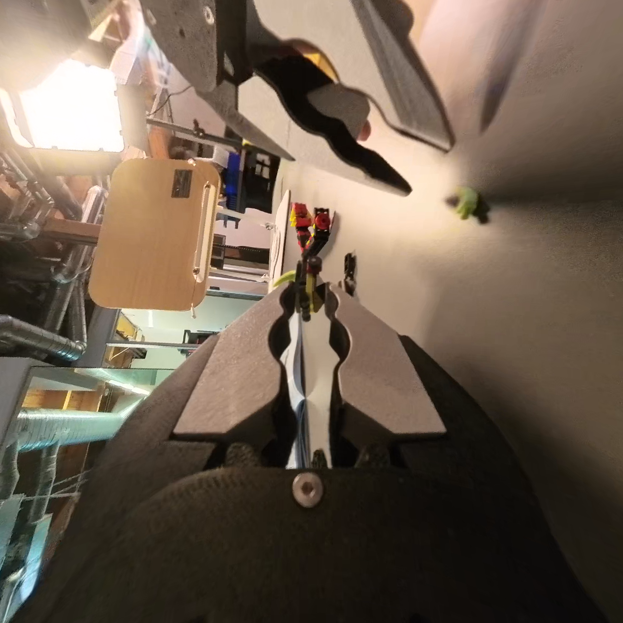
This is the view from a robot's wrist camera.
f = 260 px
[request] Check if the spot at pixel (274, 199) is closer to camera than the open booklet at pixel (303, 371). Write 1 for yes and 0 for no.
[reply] 0
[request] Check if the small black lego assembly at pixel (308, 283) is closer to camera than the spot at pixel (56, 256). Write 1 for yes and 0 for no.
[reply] 1
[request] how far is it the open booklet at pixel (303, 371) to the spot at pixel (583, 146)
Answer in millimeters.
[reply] 286 mm.
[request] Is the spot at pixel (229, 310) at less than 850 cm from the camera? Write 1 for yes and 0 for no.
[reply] 1
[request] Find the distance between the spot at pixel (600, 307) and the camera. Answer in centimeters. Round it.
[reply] 7 cm.
